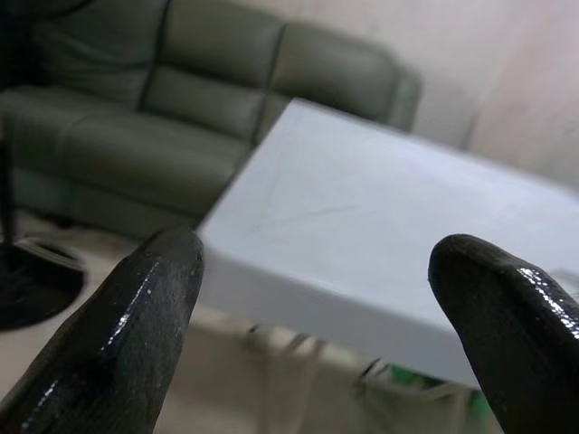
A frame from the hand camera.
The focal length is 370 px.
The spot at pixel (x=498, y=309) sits 7 centimeters from the camera.
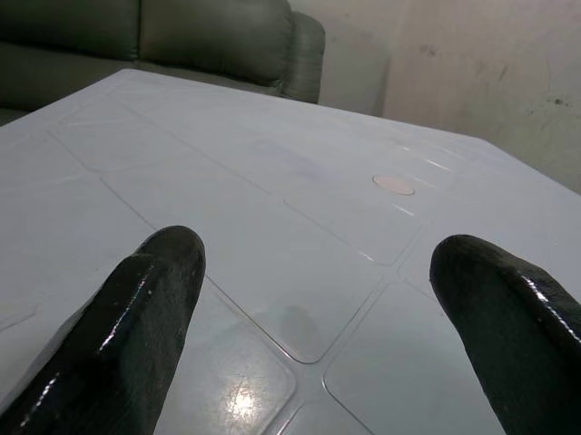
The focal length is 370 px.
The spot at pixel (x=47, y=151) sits 30 centimeters from the camera.
